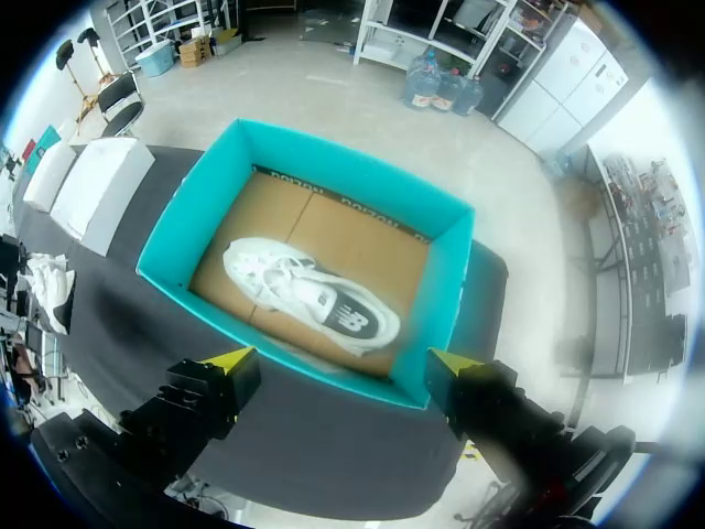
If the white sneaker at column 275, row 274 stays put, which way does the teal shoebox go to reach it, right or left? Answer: Left.
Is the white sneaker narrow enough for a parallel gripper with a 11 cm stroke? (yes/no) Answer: Yes.
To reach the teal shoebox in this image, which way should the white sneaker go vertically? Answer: Up.
